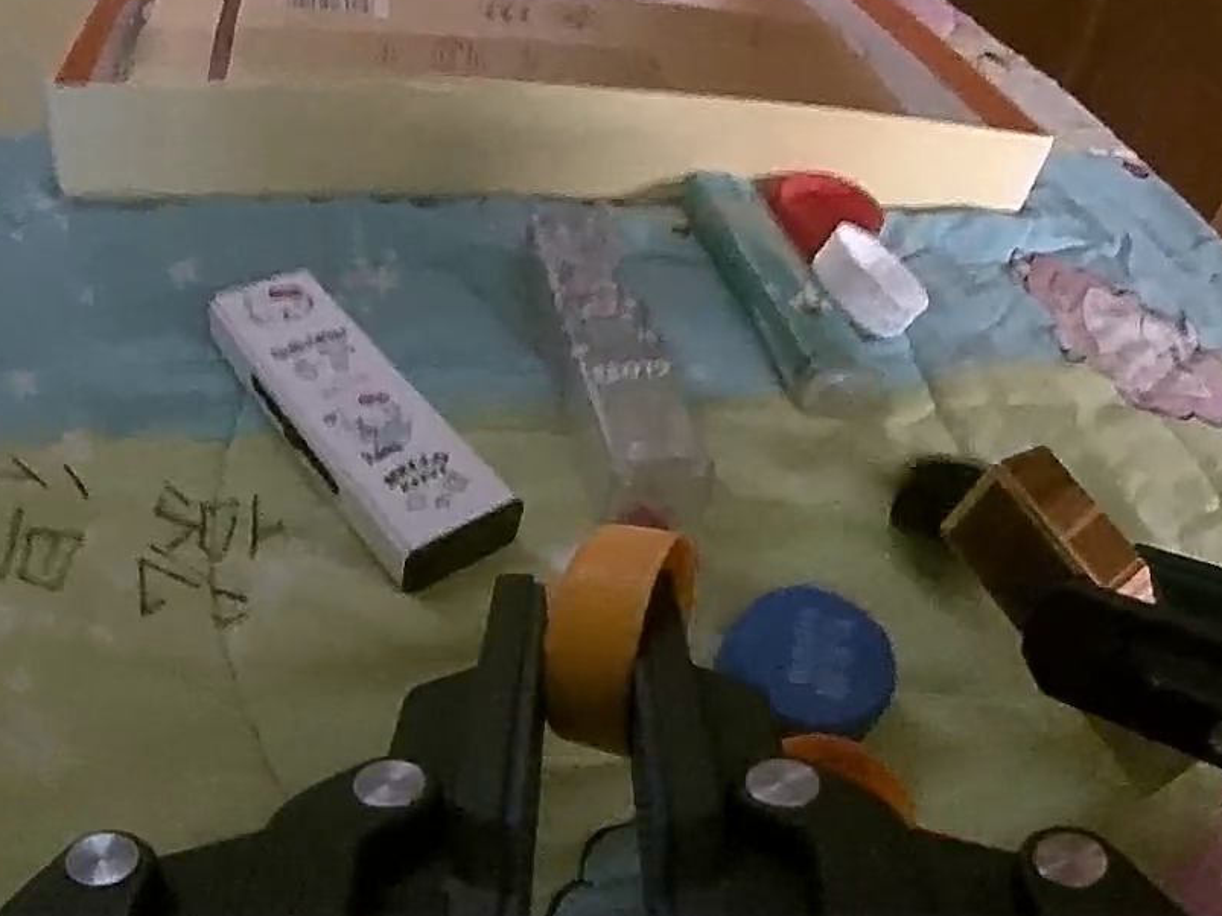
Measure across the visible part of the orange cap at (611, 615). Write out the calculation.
Actual size ≈ 2.9 cm
Edges: (560, 737), (649, 527)
Size in the image = √((649 − 560)² + (737 − 527)²) = 228 px
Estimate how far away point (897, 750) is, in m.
0.14
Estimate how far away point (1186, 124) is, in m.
0.61
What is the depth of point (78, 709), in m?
0.12
